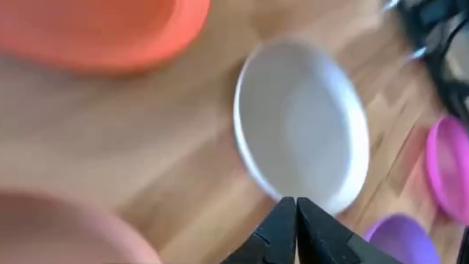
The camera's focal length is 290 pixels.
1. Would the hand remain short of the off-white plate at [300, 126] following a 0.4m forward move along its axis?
No
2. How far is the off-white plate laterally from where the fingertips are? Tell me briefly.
Looks like 0.020m right.
